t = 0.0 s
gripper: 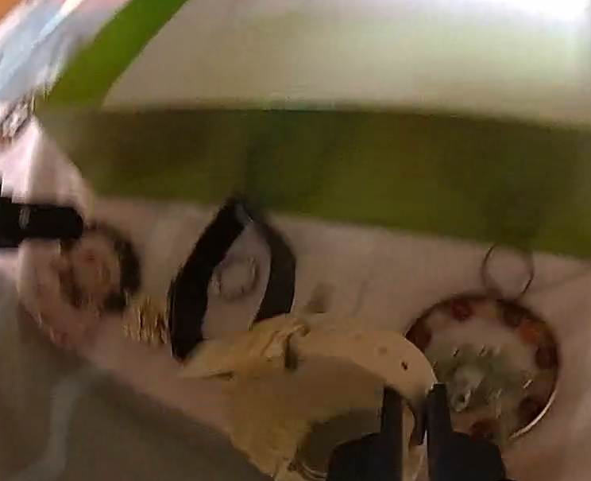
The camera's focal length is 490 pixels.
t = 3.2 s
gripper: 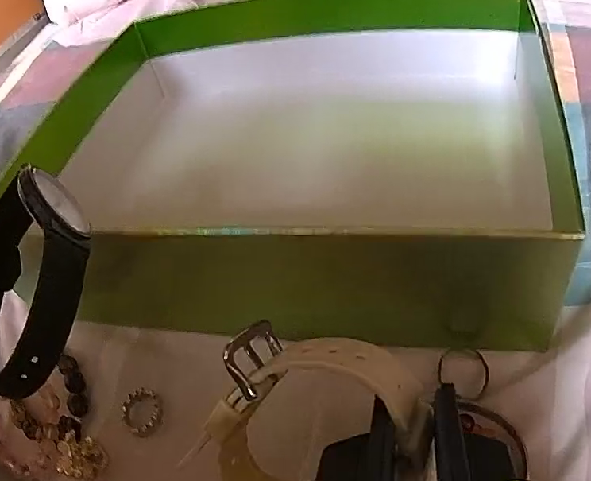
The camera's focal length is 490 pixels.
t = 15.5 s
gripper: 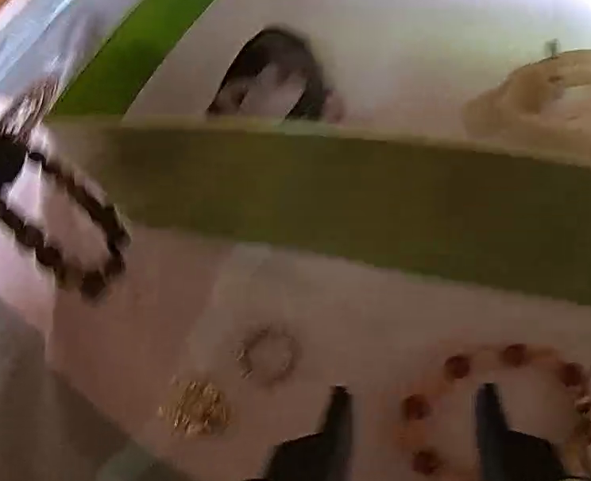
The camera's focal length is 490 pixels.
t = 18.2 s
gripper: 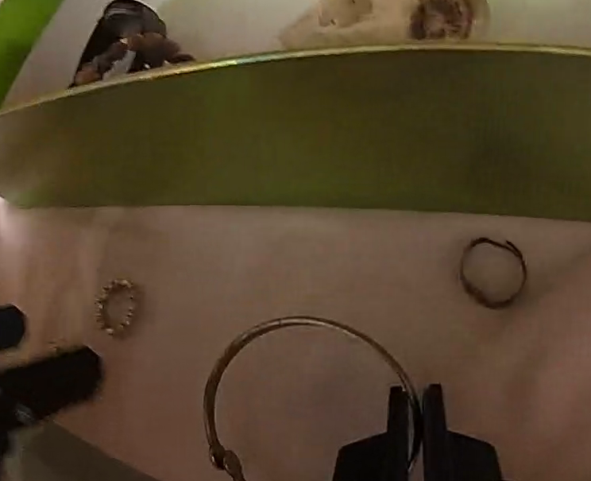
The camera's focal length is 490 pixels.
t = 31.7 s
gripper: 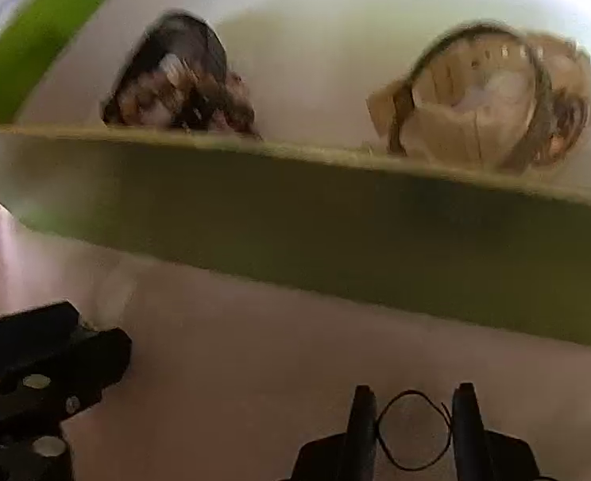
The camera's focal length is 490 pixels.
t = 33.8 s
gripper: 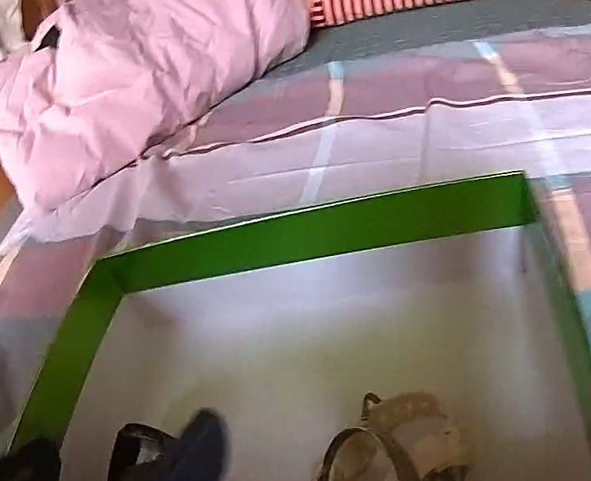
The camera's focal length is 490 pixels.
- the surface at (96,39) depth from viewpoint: 62.4 centimetres.
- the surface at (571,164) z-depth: 33.9 centimetres.
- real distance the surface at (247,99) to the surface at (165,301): 44.0 centimetres.
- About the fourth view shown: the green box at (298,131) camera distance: 12.3 centimetres.
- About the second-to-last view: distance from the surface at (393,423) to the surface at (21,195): 15.6 centimetres.
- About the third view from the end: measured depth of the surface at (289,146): 13.2 centimetres.
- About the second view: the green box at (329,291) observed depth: 17.4 centimetres.
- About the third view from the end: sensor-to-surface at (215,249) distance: 17.6 centimetres.
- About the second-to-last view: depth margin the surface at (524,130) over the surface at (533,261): 2.5 centimetres.
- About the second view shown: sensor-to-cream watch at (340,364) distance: 12.0 centimetres.
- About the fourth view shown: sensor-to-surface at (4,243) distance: 23.3 centimetres.
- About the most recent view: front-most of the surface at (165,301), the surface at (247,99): The surface at (165,301).
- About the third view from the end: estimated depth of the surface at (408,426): 10.0 centimetres.
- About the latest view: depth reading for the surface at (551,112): 40.9 centimetres.
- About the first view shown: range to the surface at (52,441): 20.8 centimetres.
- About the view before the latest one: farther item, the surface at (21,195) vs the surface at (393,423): The surface at (21,195).
